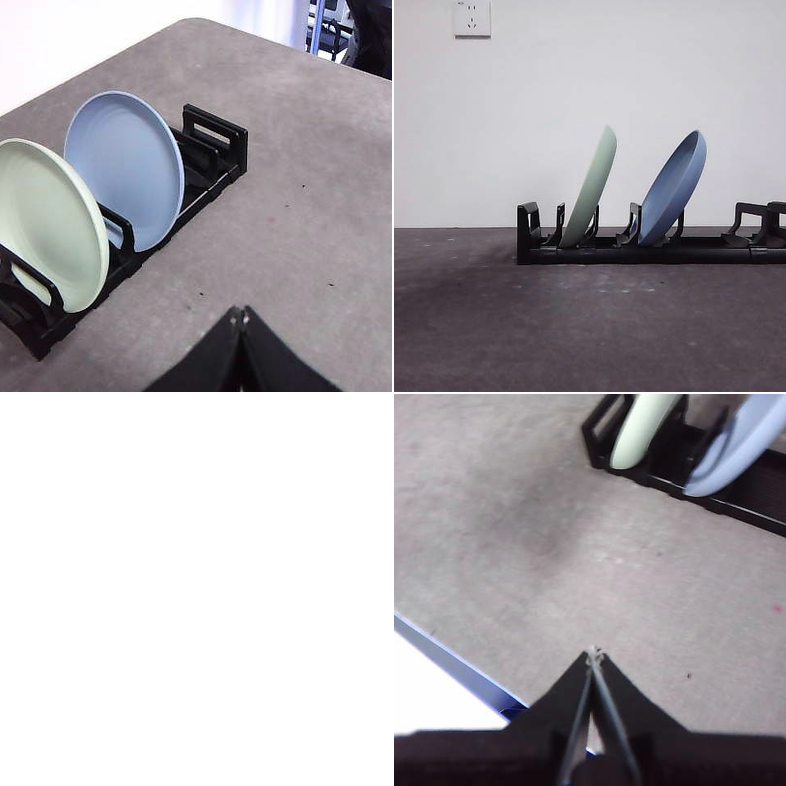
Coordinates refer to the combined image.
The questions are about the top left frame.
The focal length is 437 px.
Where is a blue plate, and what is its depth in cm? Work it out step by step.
Pixel: (127, 169)
Endpoints: (85, 102), (175, 217)
Span in pixels = √((175 - 85)² + (217 - 102)²) = 146 px
Real span ≈ 18.4 cm
Distance from the camera = focal length · real span / span in pixels = 437 · 18.4 / 146 = 55.1 cm
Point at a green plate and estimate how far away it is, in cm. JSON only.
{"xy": [44, 222], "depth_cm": 51.2}
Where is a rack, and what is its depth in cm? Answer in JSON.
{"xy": [31, 313], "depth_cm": 49.7}
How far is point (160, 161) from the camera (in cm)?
54.1
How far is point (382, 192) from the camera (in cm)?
67.1
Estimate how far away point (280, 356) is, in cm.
9.7
